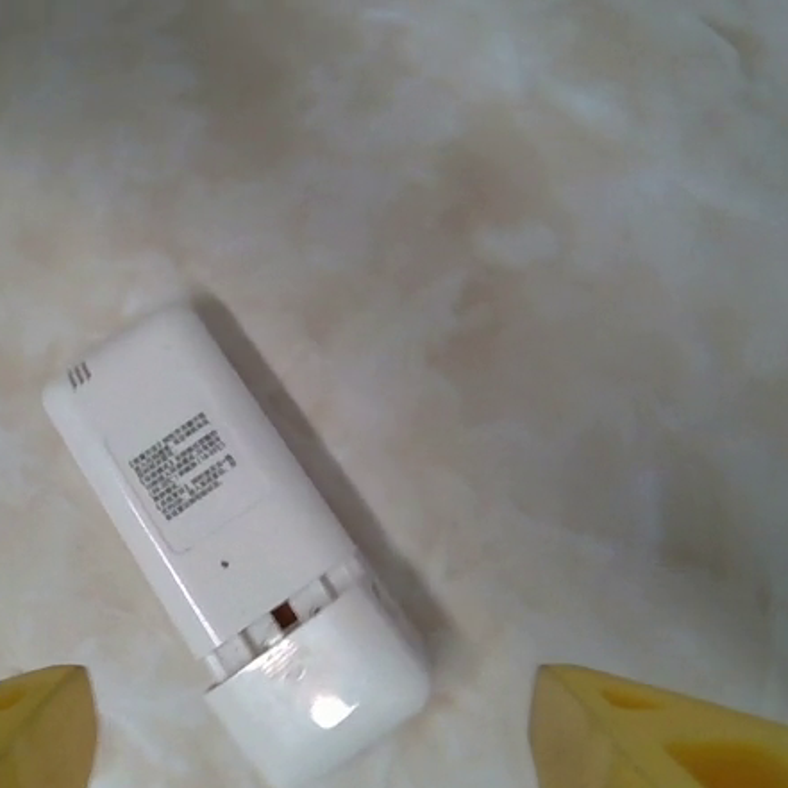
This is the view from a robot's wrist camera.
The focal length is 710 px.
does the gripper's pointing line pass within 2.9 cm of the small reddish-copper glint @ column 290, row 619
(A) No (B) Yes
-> A
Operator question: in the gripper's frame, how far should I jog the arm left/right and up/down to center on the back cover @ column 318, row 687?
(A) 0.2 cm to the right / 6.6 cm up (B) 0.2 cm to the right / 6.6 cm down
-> B
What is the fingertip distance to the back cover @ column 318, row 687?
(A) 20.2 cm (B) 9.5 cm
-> B
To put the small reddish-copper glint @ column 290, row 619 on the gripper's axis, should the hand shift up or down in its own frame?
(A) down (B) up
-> A
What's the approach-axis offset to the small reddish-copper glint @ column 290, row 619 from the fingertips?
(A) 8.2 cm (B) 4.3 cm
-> A
